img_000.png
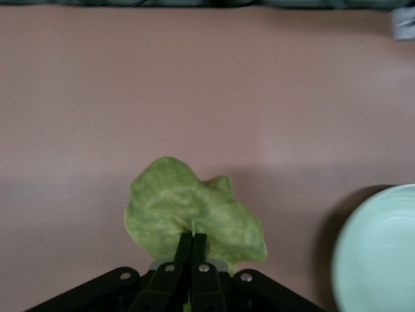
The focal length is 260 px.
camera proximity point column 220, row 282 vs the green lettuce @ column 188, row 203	point column 220, row 282
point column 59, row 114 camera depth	0.31 metres
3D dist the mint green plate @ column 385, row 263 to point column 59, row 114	0.43 metres
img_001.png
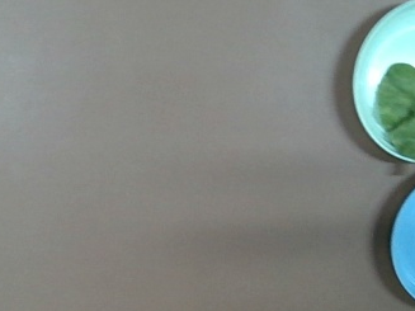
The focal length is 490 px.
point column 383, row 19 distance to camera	0.62 metres
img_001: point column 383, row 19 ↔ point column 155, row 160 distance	0.32 metres
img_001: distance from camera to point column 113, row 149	0.60 metres
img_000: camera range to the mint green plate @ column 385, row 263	0.30 metres
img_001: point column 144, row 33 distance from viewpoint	0.59 metres
